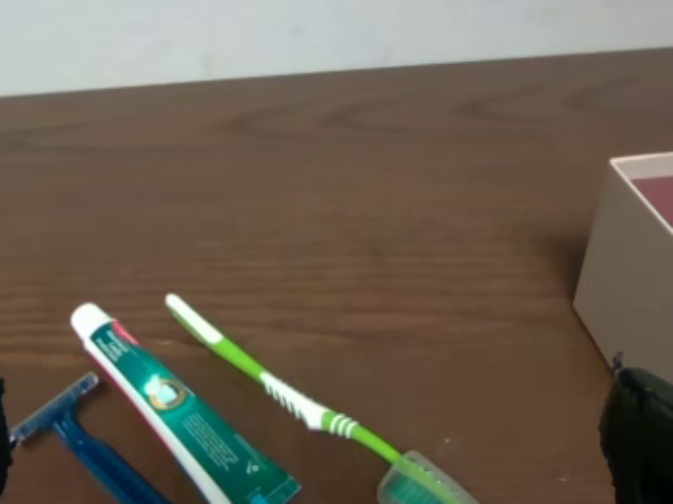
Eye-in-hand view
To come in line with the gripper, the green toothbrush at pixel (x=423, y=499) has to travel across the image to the left.
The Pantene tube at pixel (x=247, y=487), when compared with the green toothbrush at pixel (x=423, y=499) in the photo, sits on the left.
